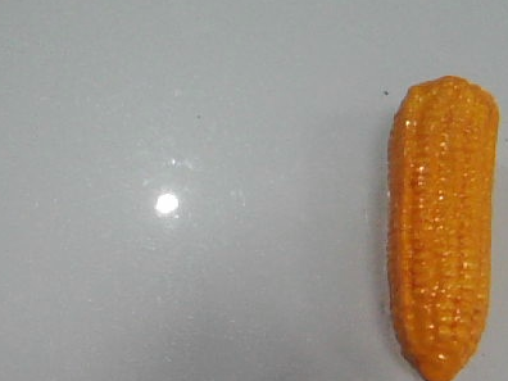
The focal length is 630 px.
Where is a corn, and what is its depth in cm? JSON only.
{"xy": [444, 130], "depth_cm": 27.1}
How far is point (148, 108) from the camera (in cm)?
35.2
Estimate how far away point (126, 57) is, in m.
0.369
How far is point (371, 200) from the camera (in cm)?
31.0
